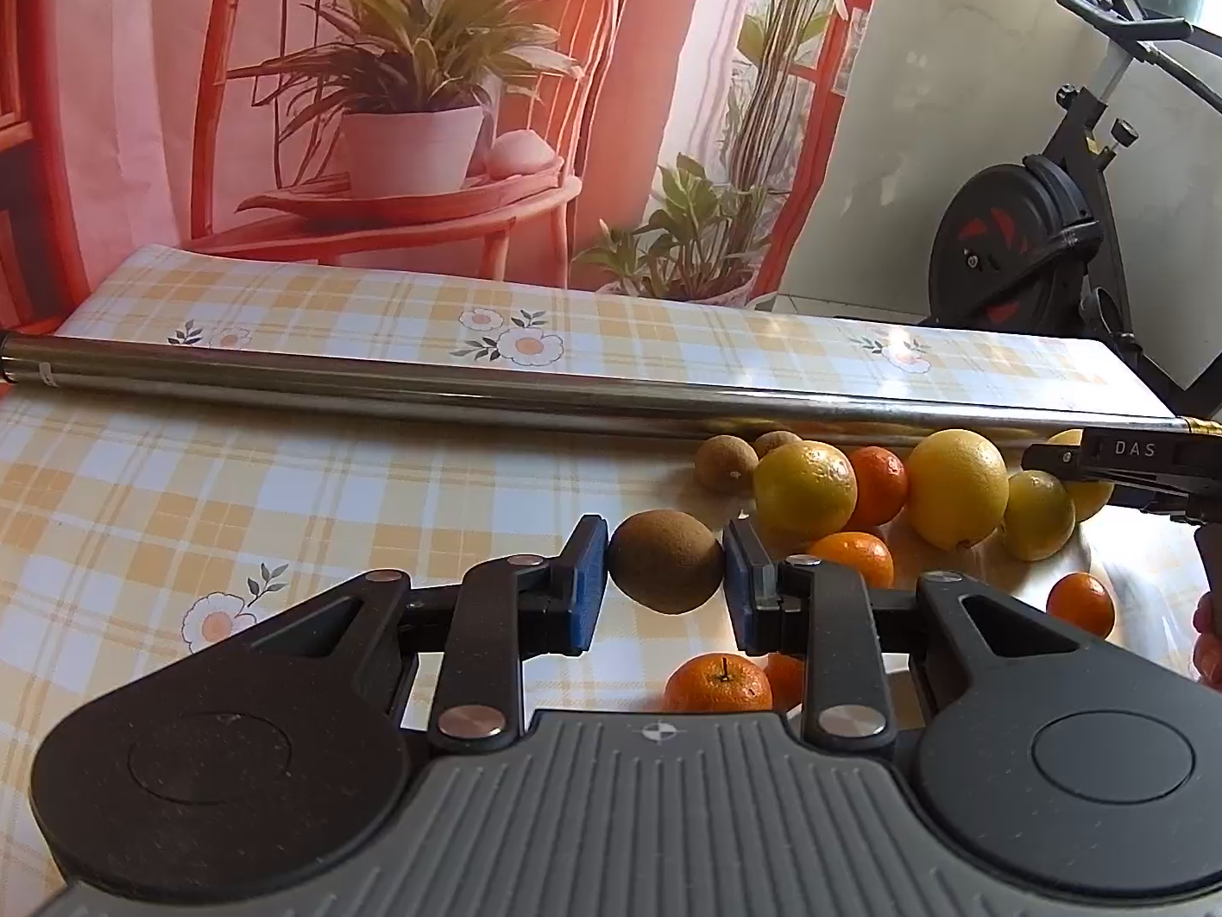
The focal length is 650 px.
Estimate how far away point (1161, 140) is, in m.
1.009
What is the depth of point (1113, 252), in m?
0.928
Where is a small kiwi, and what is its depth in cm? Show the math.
Pixel: (723, 463)
Endpoints: (712, 489), (735, 437)
Size in the image = sqrt((735 - 712)^2 + (489 - 437)^2) = 57 px
Real size ≈ 2.6 cm
Distance from the camera = focal length * real size / size in the image = 650 * 2.6 / 57 = 29.6 cm
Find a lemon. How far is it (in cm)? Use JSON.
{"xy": [958, 478], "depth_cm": 27.4}
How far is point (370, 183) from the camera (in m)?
0.520
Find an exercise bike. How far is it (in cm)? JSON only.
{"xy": [1025, 248], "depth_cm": 111.6}
